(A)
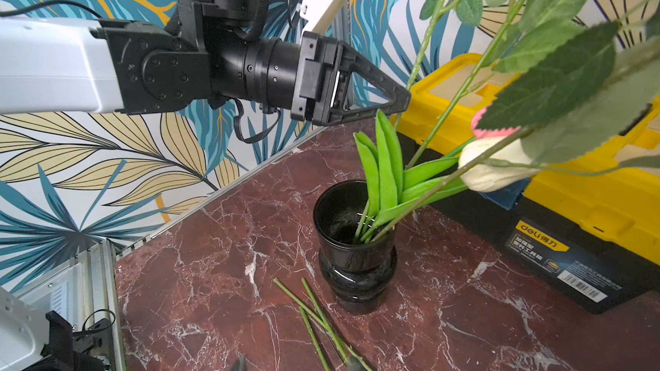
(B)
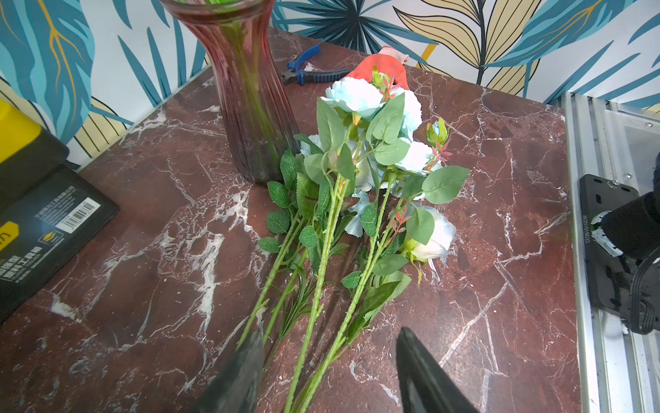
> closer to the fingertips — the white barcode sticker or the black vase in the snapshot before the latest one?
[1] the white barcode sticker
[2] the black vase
2
